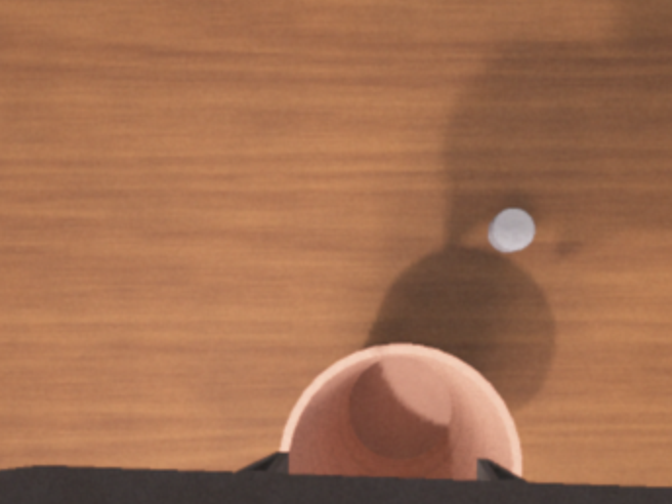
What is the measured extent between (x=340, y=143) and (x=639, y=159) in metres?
0.162

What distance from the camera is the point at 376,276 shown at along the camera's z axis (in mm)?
284

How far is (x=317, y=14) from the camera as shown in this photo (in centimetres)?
29.8

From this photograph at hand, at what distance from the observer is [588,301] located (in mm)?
269

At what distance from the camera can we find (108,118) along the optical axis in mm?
308

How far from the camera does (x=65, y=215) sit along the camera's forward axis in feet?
1.006

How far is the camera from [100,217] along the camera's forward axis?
0.998 feet

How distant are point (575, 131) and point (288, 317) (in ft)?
0.607

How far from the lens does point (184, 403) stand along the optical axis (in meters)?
0.292

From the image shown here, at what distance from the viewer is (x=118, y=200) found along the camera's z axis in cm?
30.4

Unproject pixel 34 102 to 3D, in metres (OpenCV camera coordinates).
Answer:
(-0.163, -0.081, 0.313)

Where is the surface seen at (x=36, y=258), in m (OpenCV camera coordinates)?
(-0.161, 0.004, 0.307)

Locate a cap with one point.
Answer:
(510, 231)

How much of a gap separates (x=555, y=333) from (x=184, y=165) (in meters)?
0.220

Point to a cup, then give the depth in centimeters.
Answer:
[399, 419], 27.3 centimeters
